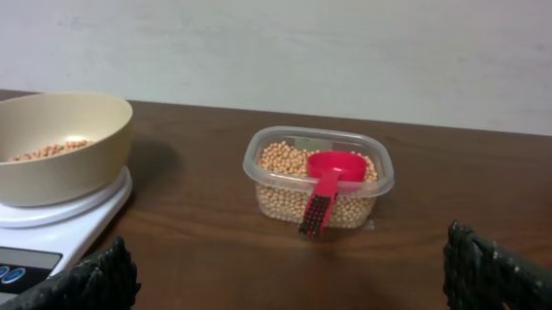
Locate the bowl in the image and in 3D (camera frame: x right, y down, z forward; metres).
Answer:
[41,144], at (-0.285, -0.013, 0.383)

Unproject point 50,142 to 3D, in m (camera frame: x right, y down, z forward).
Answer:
(-0.278, -0.016, 0.389)

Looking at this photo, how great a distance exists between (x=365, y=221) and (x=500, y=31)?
419mm

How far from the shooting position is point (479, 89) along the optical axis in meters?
0.56

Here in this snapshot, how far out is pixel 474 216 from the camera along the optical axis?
37.8 centimetres

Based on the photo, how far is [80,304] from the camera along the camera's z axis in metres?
0.08

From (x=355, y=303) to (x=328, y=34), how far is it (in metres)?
0.43

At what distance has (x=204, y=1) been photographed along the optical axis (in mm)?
530

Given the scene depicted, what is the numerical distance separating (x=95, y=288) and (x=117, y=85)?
2.057 ft

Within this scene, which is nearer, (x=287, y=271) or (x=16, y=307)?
(x=16, y=307)

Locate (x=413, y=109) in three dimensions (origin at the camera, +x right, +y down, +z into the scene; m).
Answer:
(0.261, -0.087, 0.593)

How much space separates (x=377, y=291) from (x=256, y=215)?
15.1 centimetres

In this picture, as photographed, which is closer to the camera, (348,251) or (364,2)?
(348,251)

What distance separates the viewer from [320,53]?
557mm

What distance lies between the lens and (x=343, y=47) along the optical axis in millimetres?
546

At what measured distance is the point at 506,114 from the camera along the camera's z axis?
58.1 cm

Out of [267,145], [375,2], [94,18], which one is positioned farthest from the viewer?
[94,18]

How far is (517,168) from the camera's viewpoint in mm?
482
